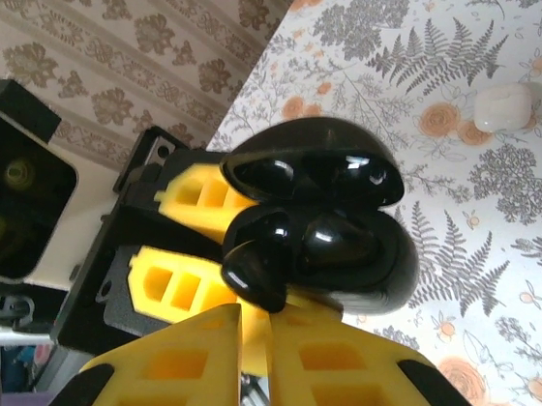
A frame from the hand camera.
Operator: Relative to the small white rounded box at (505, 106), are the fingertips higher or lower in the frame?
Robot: lower
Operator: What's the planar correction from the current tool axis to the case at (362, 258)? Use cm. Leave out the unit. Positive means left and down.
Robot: (-2.2, -2.4)
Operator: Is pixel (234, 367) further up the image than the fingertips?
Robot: no
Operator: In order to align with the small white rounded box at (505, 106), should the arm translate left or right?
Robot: right
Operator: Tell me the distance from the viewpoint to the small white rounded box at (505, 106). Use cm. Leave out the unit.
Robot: 34.2
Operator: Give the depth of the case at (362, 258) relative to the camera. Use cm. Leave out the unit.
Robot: 7.7
